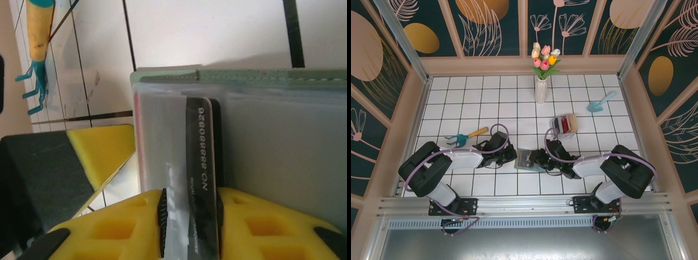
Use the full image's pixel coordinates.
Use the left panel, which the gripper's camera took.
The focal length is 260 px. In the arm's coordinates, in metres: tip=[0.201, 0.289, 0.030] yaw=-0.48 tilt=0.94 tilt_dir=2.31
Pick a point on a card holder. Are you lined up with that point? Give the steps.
Card holder: pixel (250, 75)
Spot straight below the gripper: (190, 202)
Error right in the picture ≈ 0.011 m
Error up in the picture ≈ 0.045 m
Picture right, in the arm's axes = (cos(yaw), sin(yaw)) = (cos(-0.48), sin(-0.48)) = (0.887, -0.462)
Picture up, in the arm's axes = (-sin(yaw), cos(yaw)) = (0.462, 0.887)
Move = error right × picture right + error up × picture up = 0.011 × (0.887, -0.462) + 0.045 × (0.462, 0.887) = (0.031, 0.035) m
Goal = tip + move = (0.201, 0.289) + (0.031, 0.035) = (0.232, 0.324) m
Length of the move = √(0.031² + 0.035²) = 0.047 m
Lined up (within 0.02 m)? 0.047 ≥ 0.02, so no
